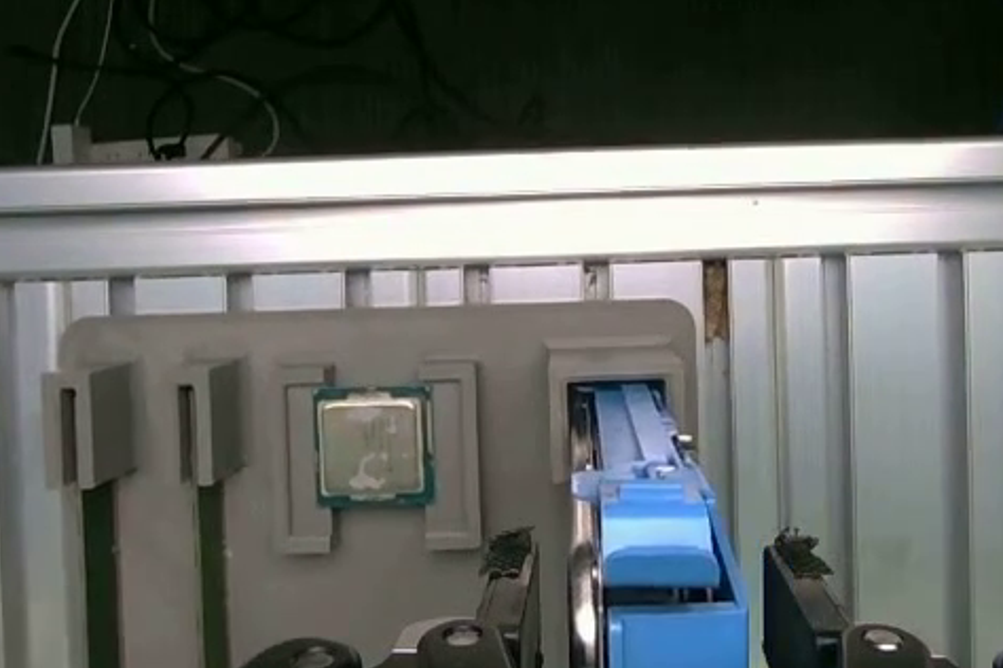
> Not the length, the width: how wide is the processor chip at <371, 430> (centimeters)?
Just about 3.4 cm.
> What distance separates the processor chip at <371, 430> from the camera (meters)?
Its depth is about 0.259 m.
